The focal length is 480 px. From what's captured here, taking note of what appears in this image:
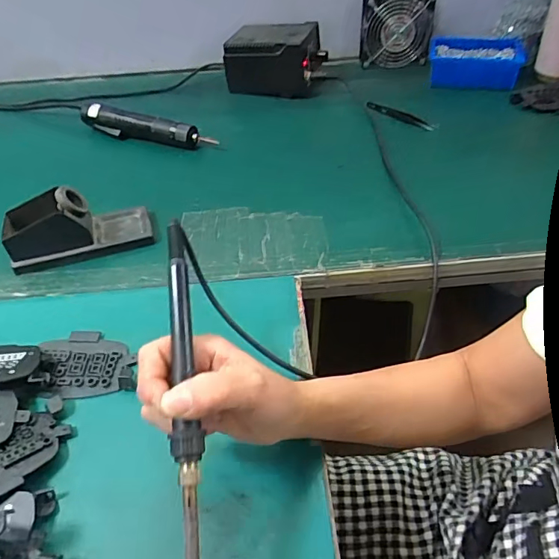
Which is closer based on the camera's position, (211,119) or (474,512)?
(474,512)

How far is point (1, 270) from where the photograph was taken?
52.8cm

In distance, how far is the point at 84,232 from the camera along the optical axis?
1.715ft

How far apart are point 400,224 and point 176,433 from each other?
1.244 feet

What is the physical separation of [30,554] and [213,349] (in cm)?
17.9

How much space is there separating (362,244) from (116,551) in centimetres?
37.1

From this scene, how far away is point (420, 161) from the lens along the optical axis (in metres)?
0.678

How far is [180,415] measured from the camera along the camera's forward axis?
26.3cm

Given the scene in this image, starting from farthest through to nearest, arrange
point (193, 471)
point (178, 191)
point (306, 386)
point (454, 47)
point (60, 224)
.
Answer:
point (454, 47) > point (178, 191) > point (60, 224) > point (306, 386) > point (193, 471)

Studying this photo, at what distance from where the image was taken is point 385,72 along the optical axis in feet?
2.858

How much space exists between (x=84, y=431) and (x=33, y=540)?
3.37 inches

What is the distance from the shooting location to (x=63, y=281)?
516 mm

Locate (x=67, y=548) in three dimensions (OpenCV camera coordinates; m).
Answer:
(-0.143, 0.182, 0.322)

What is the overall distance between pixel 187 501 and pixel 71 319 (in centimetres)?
27.2

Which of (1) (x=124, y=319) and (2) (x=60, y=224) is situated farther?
(2) (x=60, y=224)

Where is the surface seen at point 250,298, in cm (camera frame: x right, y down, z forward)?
(-3.0, 2.0, 49.8)

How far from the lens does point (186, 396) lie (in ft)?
0.870

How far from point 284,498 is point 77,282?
12.61 inches

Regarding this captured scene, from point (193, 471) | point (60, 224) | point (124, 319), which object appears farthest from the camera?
point (60, 224)

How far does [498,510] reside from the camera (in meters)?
0.459

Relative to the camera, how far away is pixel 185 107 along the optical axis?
79.3 cm

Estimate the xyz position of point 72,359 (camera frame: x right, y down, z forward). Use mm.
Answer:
(-187, 72, 431)

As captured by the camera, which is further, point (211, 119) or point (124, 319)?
point (211, 119)
